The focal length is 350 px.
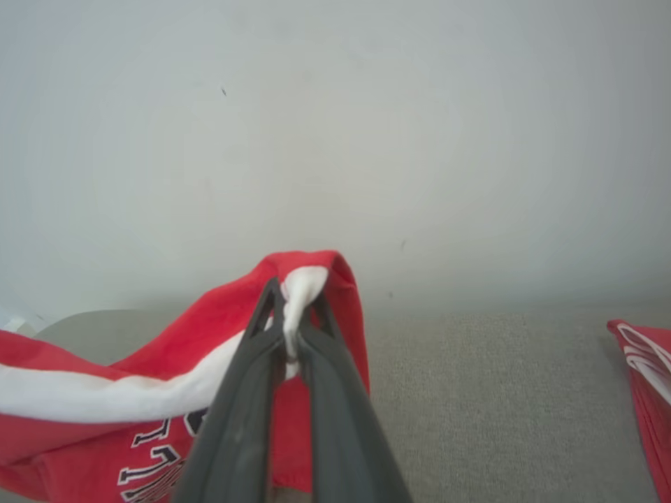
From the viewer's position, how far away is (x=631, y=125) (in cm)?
32.2

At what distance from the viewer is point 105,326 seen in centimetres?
34.8

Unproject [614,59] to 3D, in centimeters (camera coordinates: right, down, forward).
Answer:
(23.1, -15.9, 29.6)

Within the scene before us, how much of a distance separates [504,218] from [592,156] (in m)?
0.093

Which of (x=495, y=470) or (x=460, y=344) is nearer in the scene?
(x=495, y=470)

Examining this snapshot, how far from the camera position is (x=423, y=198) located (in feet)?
1.213

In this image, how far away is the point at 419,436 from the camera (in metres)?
0.224

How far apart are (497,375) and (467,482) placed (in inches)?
3.21

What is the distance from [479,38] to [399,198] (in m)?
0.154

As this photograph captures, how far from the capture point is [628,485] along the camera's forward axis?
19.0 centimetres

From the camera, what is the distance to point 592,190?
1.183 ft

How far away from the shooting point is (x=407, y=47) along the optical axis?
11.68 inches

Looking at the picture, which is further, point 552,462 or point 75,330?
point 75,330

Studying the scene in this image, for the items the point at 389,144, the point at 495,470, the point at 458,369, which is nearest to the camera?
the point at 495,470

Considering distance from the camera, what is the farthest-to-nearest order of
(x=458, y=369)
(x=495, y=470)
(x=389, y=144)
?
(x=389, y=144) → (x=458, y=369) → (x=495, y=470)

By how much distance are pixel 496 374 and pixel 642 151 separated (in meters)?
0.258

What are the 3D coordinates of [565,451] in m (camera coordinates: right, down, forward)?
(0.134, 0.117, 0.209)

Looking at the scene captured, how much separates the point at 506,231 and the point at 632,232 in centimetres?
12.6

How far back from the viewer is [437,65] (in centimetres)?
30.3

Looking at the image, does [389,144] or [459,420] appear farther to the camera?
[389,144]

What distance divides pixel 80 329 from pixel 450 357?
374 millimetres

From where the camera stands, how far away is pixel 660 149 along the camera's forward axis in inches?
12.94

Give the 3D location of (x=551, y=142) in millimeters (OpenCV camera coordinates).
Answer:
(203, -103, 339)
